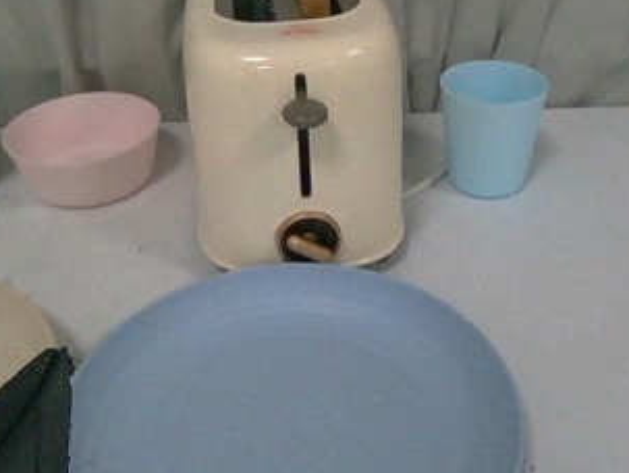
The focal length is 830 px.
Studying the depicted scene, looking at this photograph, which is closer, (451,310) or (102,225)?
(451,310)

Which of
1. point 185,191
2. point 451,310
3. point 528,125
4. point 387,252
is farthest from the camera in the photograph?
point 185,191

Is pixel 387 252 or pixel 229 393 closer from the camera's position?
pixel 229 393

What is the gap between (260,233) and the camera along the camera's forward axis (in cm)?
50.3

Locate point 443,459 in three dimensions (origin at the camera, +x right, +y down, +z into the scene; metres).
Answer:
(0.063, 0.108, 0.414)

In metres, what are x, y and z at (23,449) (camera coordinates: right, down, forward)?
(-0.032, 0.023, 0.091)

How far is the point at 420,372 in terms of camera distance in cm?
46.1

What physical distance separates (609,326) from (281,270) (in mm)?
199

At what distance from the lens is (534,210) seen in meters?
0.60

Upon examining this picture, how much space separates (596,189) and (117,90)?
1.294 ft

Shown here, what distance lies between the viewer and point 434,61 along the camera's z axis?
68.9 cm

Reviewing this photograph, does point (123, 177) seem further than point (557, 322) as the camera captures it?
Yes

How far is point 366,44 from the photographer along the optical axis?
461mm

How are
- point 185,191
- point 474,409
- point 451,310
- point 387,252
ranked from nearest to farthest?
point 474,409 < point 451,310 < point 387,252 < point 185,191

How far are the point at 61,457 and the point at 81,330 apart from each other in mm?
420

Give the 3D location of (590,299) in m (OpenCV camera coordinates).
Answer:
(0.172, 0.039, 0.521)

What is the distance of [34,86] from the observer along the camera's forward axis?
2.274ft

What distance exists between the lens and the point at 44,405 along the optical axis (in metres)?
0.10

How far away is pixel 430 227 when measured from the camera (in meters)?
0.59

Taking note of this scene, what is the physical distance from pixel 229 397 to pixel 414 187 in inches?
9.70

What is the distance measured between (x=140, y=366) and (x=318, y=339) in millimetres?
102

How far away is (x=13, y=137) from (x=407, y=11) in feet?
1.07

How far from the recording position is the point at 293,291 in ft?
1.65
